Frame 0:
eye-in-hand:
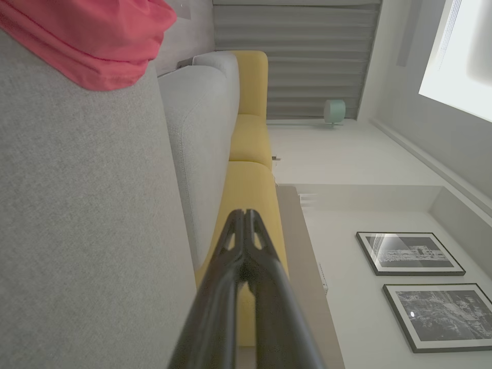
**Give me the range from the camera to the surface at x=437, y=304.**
Roughly 5 feet from the viewpoint.

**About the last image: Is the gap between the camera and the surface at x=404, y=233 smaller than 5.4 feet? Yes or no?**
No.

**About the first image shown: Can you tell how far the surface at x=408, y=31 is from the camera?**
10 feet from the camera.

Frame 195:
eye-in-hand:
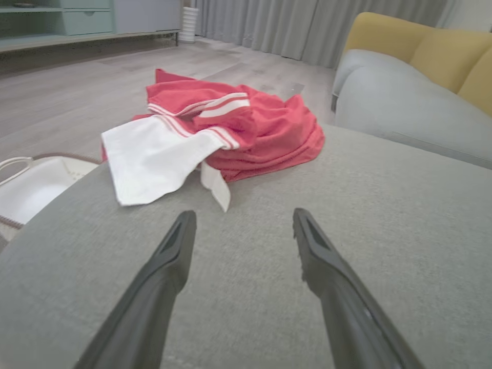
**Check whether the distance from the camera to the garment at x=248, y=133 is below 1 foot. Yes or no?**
Yes.

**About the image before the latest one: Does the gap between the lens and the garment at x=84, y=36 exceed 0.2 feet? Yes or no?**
Yes.

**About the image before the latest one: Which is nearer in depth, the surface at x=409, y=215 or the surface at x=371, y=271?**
Pretty sure it's the surface at x=371, y=271.

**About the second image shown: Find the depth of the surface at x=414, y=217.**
I'd say 1 foot.

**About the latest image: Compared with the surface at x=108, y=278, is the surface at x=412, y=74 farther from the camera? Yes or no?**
Yes.

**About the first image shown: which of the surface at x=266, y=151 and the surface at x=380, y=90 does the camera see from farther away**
The surface at x=380, y=90 is the more distant one.

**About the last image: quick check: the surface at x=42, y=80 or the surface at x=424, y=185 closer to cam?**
It's the surface at x=424, y=185.

